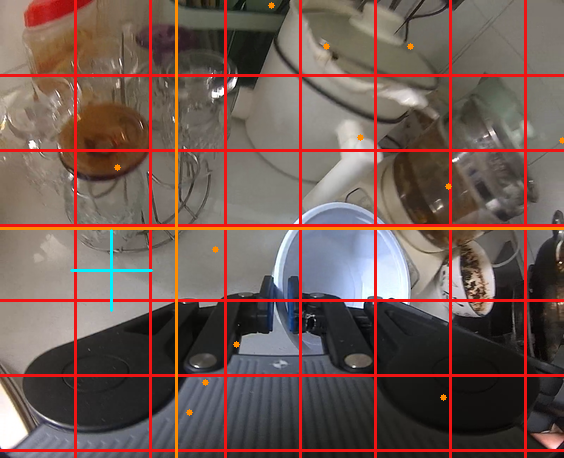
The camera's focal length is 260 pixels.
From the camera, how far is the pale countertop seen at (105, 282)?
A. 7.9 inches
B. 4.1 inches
A
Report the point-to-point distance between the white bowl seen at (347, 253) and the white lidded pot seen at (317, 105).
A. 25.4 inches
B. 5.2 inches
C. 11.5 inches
B
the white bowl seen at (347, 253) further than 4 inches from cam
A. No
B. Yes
B
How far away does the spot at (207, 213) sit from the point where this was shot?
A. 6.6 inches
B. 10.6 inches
B
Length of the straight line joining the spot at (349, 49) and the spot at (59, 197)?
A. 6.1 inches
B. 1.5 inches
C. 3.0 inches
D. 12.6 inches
D
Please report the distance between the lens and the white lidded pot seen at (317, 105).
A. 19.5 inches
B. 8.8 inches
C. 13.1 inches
B
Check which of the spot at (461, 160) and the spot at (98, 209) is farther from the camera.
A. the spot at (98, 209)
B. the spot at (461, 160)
B
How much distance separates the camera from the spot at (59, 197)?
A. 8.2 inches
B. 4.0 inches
A
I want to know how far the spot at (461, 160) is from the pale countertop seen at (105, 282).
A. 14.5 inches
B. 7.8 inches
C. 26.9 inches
A
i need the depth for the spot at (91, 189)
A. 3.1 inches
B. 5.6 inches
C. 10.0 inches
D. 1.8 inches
B
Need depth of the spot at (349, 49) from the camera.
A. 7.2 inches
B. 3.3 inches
A
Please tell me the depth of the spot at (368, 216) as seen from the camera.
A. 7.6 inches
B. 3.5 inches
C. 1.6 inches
A
